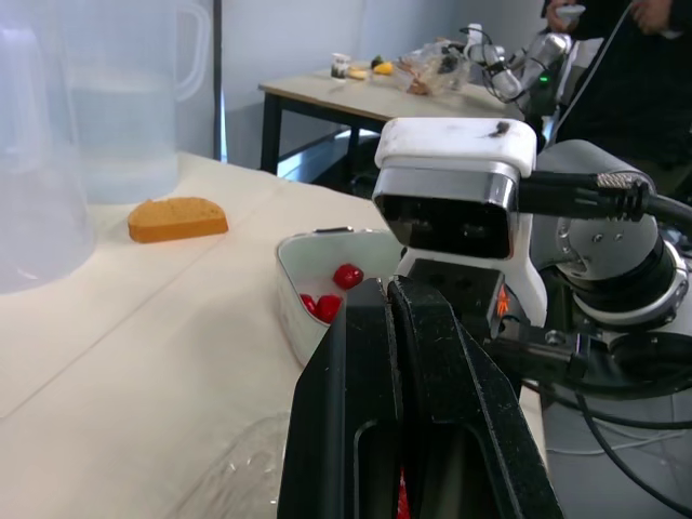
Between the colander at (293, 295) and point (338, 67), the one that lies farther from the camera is point (338, 67).
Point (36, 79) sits 34 cm from the camera.
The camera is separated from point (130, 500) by 26 cm.
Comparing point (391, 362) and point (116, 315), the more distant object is point (116, 315).
